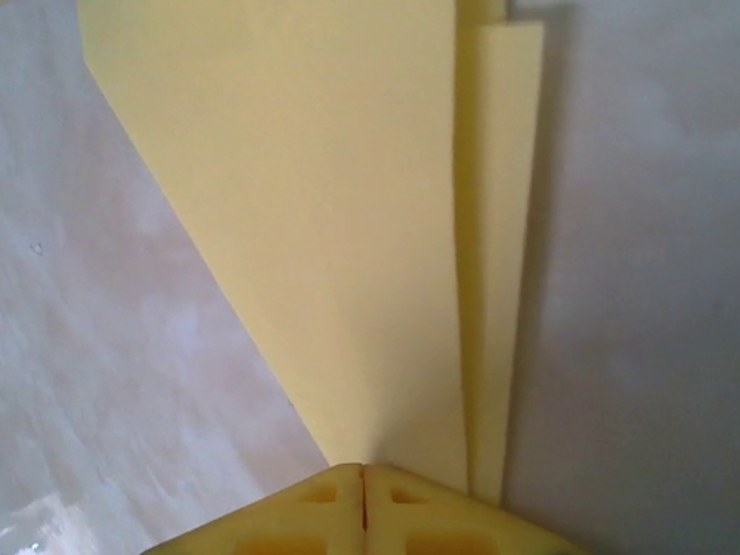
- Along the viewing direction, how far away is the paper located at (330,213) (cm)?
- Somewhere near 8.7 cm.
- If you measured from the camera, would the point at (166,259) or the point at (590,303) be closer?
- That's the point at (590,303).
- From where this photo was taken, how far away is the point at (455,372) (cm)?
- About 7.8 cm from the camera.
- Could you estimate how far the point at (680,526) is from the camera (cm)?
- Approximately 6.5 cm.
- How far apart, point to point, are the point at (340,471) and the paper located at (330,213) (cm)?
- Straight line: 3.9 cm.
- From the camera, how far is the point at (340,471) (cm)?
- I'd say 8.7 cm.
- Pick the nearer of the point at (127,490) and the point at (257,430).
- The nearer one is the point at (257,430).
